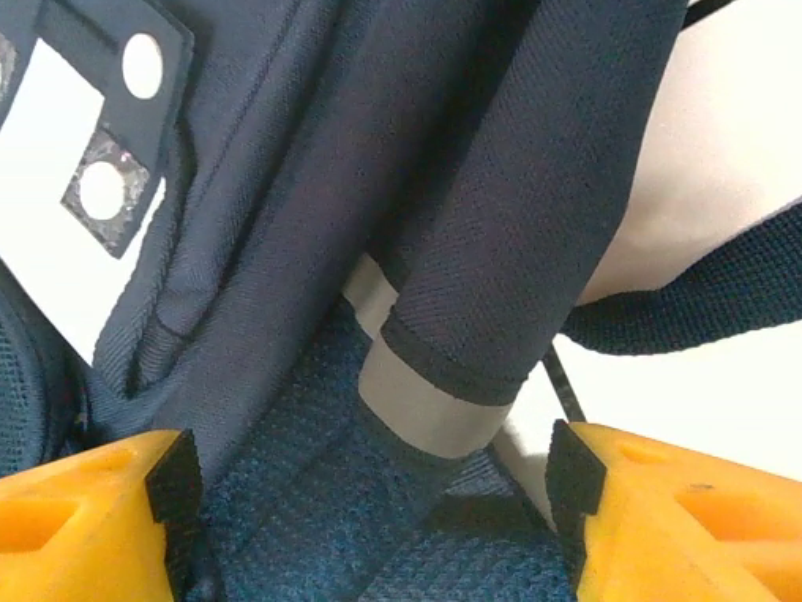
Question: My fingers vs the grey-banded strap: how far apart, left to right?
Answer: right 0.011 m

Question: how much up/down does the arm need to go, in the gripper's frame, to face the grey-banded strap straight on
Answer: up 0.005 m

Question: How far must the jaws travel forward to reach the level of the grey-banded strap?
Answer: 0.008 m

